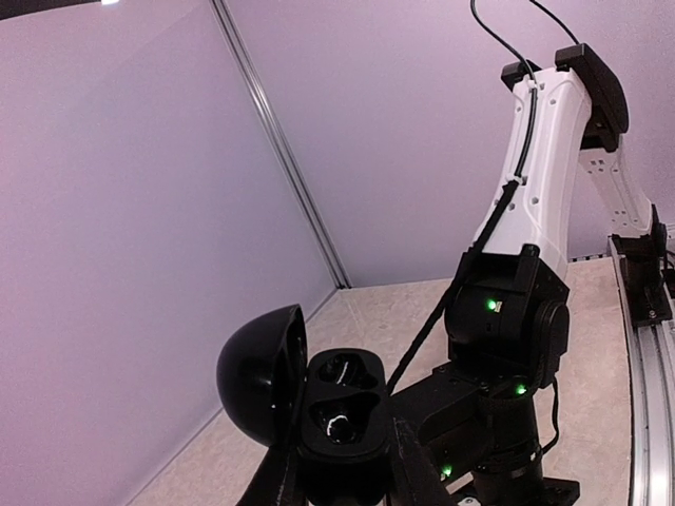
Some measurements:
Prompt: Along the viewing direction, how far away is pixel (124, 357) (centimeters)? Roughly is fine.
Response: 59

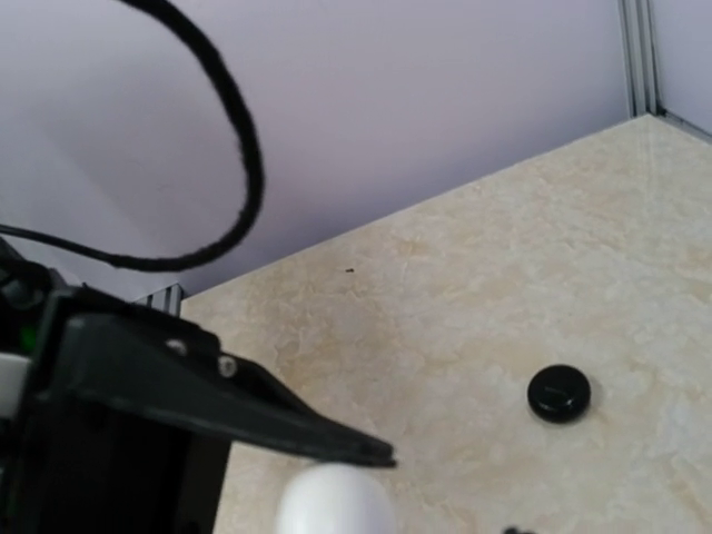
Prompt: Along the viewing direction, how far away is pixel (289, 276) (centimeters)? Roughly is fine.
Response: 70

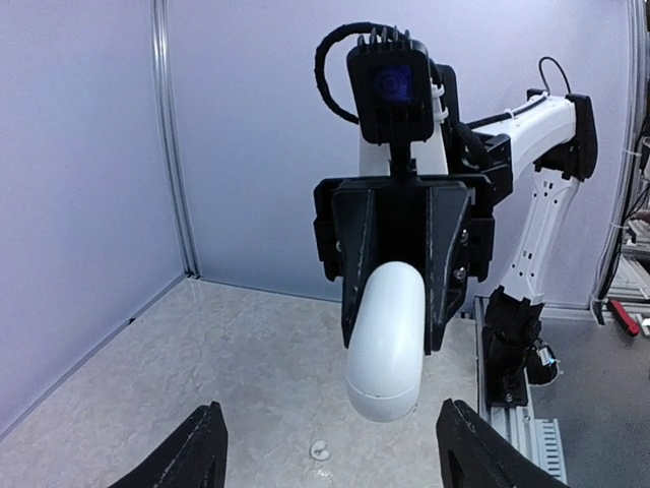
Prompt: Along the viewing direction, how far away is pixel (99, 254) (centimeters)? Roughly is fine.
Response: 65

